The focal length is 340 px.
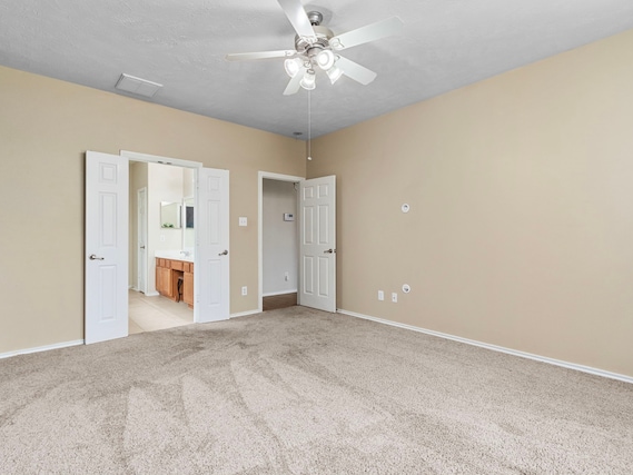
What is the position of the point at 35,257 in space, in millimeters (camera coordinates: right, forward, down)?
(-2768, 3234, 197)

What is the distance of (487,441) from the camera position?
1.88 metres

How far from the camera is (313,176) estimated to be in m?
5.46

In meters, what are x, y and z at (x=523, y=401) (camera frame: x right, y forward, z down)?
(1.43, 2.36, 1.13)

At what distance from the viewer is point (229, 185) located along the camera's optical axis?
467cm

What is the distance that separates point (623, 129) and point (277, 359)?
3.45m

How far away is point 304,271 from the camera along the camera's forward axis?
5.46 meters

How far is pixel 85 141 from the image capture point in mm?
3540

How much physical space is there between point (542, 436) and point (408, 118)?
3.43m

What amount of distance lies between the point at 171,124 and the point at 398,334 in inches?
148

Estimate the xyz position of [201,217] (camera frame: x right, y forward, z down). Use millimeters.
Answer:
(-1506, 4361, -262)

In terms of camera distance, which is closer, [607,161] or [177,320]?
[607,161]

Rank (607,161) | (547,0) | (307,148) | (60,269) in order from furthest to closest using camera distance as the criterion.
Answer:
(307,148) > (60,269) > (607,161) > (547,0)

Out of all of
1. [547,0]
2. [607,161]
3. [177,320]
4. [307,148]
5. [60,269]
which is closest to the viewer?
[547,0]

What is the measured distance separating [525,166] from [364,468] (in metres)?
2.97

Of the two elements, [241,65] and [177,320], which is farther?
[177,320]

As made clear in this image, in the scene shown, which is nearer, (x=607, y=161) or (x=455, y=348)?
(x=607, y=161)

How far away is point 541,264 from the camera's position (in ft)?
10.3

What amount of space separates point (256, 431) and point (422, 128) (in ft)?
11.8

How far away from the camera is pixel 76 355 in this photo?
123 inches

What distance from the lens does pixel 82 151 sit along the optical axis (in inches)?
139

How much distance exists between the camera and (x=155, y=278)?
6.44 m

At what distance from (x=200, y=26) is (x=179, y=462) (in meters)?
2.86
